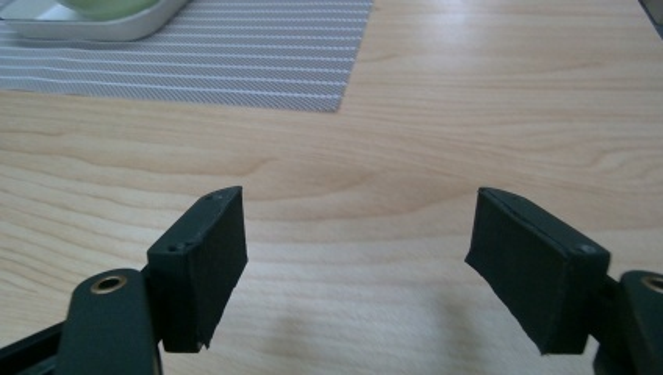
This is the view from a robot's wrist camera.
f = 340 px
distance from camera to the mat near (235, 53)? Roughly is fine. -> 0.24 metres
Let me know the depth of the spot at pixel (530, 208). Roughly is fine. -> 0.08 metres
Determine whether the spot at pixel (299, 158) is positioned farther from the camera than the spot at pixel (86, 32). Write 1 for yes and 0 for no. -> 0
